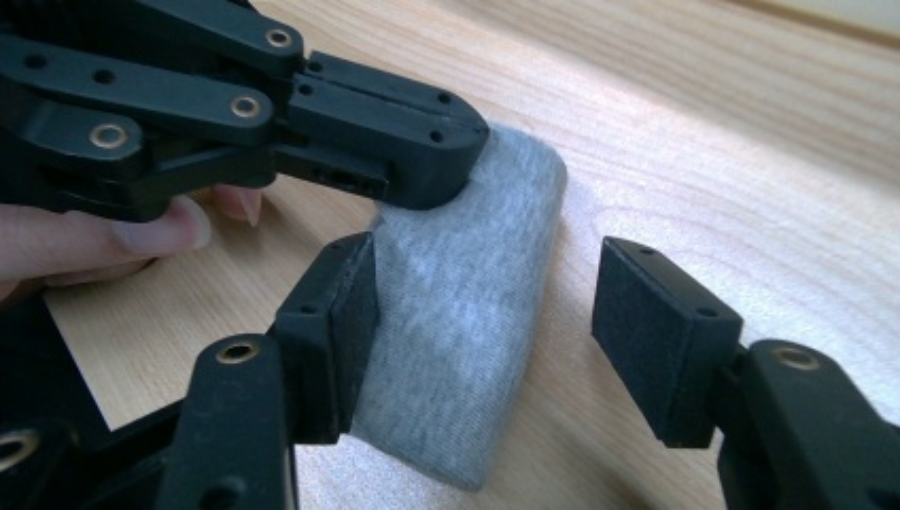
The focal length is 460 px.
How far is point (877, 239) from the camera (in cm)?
10.5
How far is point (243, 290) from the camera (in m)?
0.147
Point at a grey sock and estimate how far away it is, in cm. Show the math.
Position in the image: (463, 251)
Endpoints: (414, 466), (478, 163)
Span in pixels = √((478 - 414)² + (466 - 163)²) = 310 px
True span ≈ 5.9 cm
Distance = focal length × true span / span in pixels = 460 × 5.9 / 310 = 8.8 cm
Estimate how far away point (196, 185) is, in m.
0.087
